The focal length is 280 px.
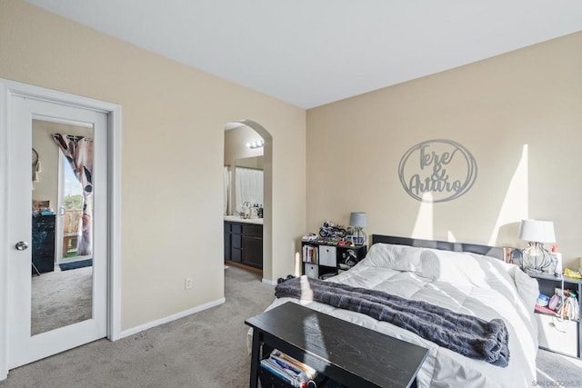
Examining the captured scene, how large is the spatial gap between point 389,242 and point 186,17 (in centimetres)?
324

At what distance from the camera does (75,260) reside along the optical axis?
2.46m

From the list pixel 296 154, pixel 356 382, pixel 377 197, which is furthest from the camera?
pixel 296 154

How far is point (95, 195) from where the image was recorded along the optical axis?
2.55m

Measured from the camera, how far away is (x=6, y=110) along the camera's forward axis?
205cm

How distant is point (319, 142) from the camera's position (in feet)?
14.6

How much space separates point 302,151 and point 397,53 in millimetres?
2115

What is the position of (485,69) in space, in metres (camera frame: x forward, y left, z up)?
(2.97, -2.08, 1.33)

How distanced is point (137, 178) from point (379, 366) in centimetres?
256

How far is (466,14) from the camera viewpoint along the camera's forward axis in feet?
7.36

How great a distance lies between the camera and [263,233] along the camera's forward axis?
4.36 m

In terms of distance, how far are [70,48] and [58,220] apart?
1.46m

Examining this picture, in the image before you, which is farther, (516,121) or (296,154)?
(296,154)

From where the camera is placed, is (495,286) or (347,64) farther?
(347,64)

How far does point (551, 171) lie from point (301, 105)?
3.17 metres

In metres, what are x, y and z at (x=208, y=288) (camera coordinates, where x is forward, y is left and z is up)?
(3.30, 0.98, -1.12)

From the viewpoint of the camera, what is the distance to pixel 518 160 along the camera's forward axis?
9.12ft

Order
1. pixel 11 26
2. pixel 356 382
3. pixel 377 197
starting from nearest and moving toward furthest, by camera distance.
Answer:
pixel 356 382 → pixel 11 26 → pixel 377 197

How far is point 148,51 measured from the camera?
2797 millimetres

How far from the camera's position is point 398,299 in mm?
2068

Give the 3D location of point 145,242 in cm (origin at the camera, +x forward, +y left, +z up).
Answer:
(276, 144, -48)

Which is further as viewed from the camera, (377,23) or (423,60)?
(423,60)

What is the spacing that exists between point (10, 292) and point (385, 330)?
274cm
